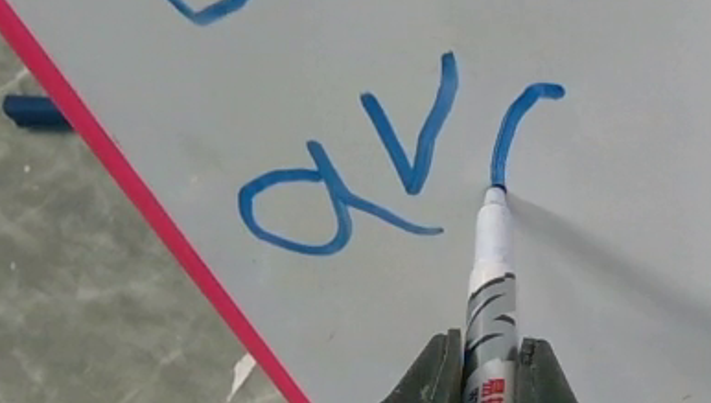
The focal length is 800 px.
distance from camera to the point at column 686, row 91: 6.3 in.
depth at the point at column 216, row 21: 6.9 in.
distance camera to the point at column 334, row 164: 7.5 in.
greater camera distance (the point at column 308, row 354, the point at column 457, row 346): The point at column 308, row 354.
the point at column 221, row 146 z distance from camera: 7.6 in.
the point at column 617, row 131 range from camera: 6.6 in.
